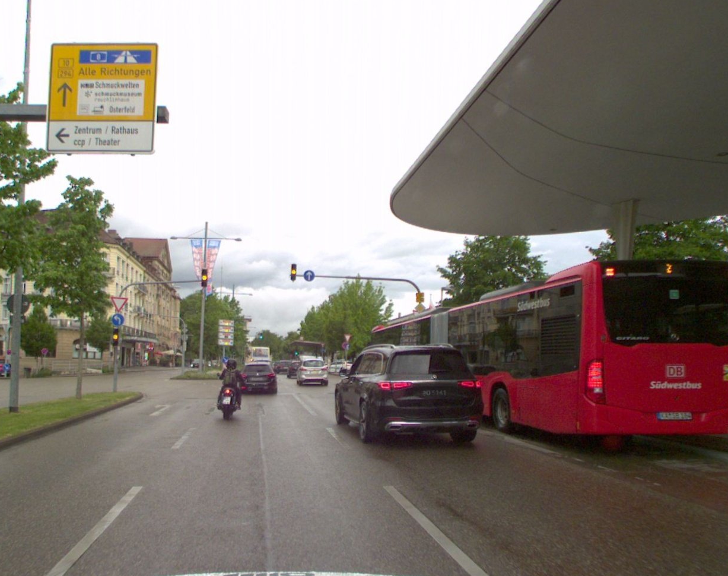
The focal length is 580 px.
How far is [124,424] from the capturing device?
1262 cm

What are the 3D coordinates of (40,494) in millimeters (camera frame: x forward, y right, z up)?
(5787, -3662, -2296)

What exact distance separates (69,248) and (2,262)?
7490 mm

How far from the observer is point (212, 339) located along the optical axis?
2013 inches

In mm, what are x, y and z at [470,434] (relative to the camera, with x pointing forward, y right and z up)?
(10298, 1777, -2536)

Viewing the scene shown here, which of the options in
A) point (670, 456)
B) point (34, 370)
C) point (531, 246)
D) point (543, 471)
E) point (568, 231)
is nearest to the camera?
point (543, 471)

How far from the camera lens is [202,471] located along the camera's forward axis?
7.37m

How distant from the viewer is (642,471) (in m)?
8.26

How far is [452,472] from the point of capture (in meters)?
7.79

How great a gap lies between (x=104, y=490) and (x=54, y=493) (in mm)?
557

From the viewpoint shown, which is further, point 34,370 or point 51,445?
point 34,370

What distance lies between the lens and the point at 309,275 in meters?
30.2

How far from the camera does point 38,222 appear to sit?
1200 centimetres

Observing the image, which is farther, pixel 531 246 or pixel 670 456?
pixel 531 246

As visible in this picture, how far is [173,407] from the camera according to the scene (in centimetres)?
1756

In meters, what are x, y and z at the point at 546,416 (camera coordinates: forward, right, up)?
(10.67, 3.09, -2.27)

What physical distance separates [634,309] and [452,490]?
178 inches

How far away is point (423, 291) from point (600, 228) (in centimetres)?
831

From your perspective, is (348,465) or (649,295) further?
(649,295)

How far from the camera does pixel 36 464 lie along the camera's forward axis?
295 inches

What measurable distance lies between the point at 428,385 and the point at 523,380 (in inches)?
106

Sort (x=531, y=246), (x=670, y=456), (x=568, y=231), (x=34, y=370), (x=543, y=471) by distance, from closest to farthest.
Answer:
(x=543, y=471)
(x=670, y=456)
(x=568, y=231)
(x=531, y=246)
(x=34, y=370)

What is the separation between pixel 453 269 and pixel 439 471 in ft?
134
